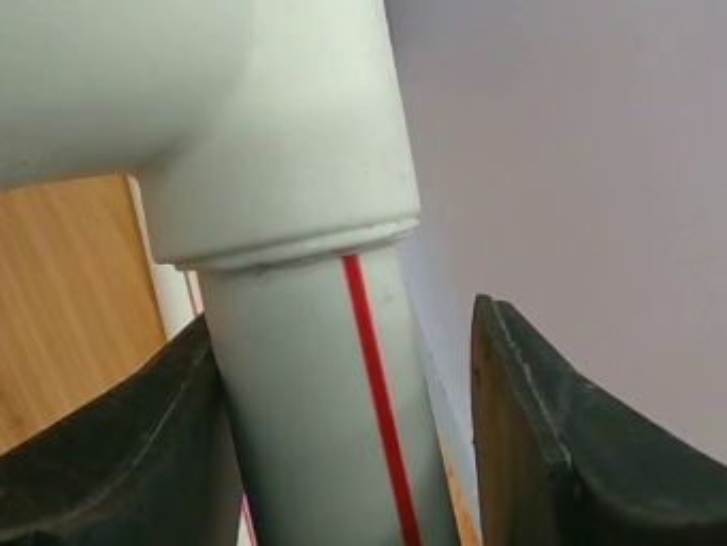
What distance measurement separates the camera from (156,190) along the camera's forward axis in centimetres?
10.2

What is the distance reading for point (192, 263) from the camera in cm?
10.4

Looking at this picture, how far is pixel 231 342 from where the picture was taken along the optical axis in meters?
0.107

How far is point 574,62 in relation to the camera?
1.663ft

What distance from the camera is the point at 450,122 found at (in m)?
0.582

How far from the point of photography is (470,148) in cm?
57.9

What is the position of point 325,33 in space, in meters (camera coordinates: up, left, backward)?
(0.026, 0.004, -0.098)

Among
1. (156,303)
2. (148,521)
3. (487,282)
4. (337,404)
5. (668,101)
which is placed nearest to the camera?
(148,521)

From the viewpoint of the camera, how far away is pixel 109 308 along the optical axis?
50.3cm

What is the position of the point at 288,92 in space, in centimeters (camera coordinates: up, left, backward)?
(1.9, 0.8, -9.7)

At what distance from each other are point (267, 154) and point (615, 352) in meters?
0.500

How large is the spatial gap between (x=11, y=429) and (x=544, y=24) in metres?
0.358

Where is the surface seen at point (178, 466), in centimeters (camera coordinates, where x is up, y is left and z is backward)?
(-1.9, 1.8, -9.0)

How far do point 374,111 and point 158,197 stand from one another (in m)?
0.026

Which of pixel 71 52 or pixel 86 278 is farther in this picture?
pixel 86 278

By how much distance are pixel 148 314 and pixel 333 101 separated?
0.438 m

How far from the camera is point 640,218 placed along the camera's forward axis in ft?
1.696

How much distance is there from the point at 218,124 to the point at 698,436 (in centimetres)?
51.1

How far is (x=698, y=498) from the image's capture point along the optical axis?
72mm

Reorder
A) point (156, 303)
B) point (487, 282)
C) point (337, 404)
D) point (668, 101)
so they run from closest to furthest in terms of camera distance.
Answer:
point (337, 404), point (668, 101), point (156, 303), point (487, 282)

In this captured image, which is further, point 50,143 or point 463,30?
point 463,30

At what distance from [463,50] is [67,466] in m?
0.503
